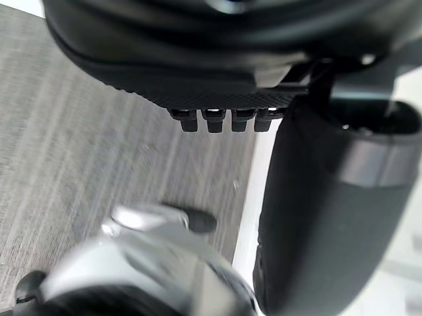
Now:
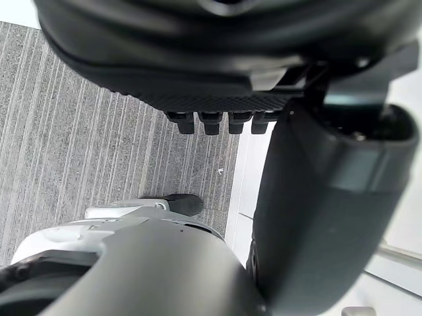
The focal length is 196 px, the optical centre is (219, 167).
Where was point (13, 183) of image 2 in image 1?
[30, 177]
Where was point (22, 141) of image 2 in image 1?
[45, 135]
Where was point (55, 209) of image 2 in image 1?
[70, 208]
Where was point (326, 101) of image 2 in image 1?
moved
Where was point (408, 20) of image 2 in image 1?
on the gripper
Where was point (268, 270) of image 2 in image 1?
on the gripper
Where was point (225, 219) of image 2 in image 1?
[236, 231]
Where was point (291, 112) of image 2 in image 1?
on the gripper
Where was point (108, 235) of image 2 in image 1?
hidden
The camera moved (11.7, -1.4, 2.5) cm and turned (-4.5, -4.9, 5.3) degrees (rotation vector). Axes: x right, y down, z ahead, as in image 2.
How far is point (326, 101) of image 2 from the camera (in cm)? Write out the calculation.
Match in image 1: it moved, so can't triangulate
Estimated depth ≈ 4.8 cm
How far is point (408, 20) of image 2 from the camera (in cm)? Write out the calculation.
Match in image 1: it moves with the camera, so can't triangulate
Estimated depth ≈ 3.9 cm
